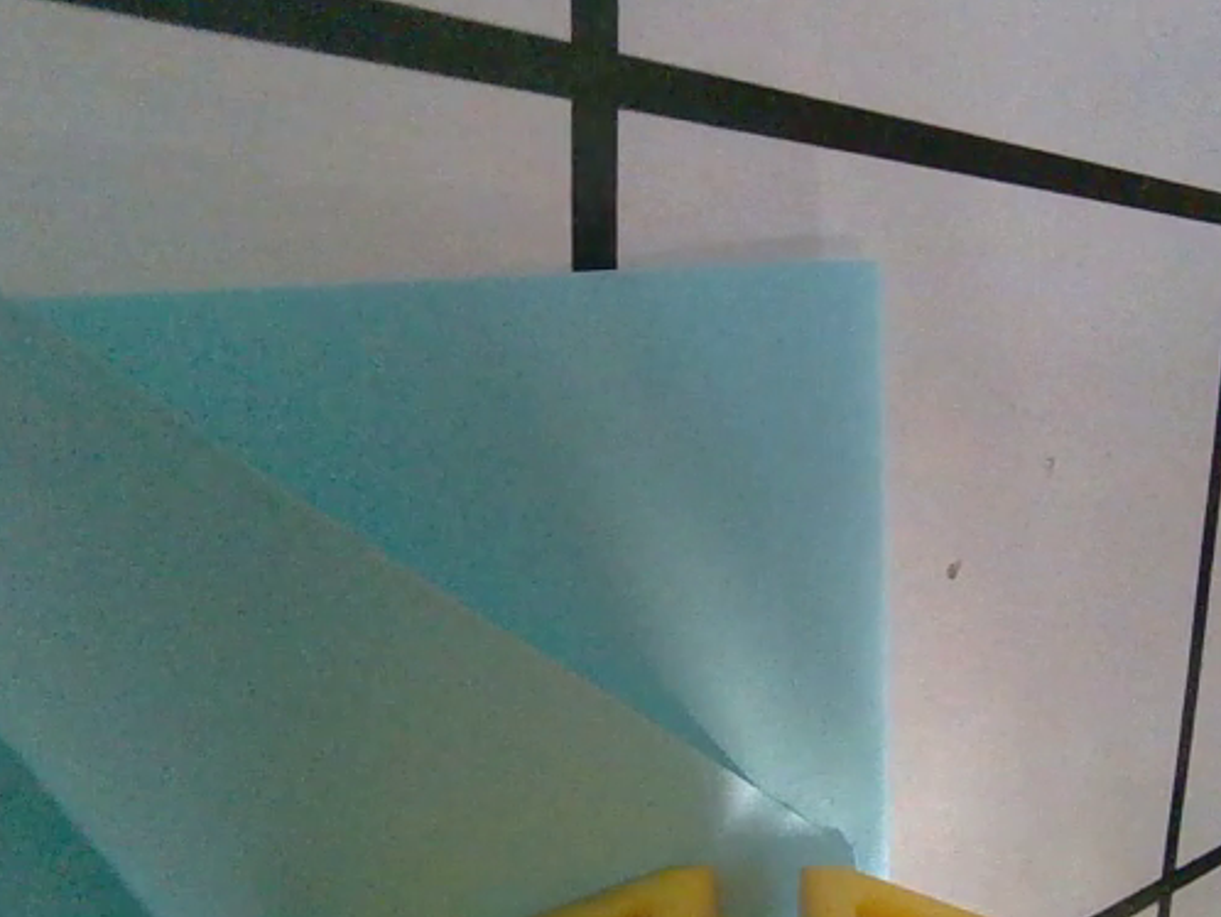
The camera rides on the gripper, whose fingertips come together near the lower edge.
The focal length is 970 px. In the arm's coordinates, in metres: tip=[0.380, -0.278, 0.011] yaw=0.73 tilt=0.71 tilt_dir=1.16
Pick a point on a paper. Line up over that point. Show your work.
Paper: at (337, 778)
Going straight down, the gripper lands at: (735, 901)
Gap right in the picture ~ -0.036 m
Gap up in the picture ~ 0.023 m
Picture right, in the arm's axes = (cos(yaw), sin(yaw)) = (cos(0.73), sin(0.73)) = (0.745, 0.667)
Picture up, in the arm's axes = (-sin(yaw), cos(yaw)) = (-0.667, 0.745)
Move = gap right * picture right + gap up * picture up = -0.036 * (0.745, 0.667) + 0.023 * (-0.667, 0.745) = (-0.042, -0.007) m
New position = tip + move = (0.380, -0.278) + (-0.042, -0.007) = (0.338, -0.285) m
Distance to move = sqrt((-0.042)**2 + (-0.007)**2) = 0.043 m
Lined up before the move (within 0.02 m)? 0.043 >= 0.02, so no
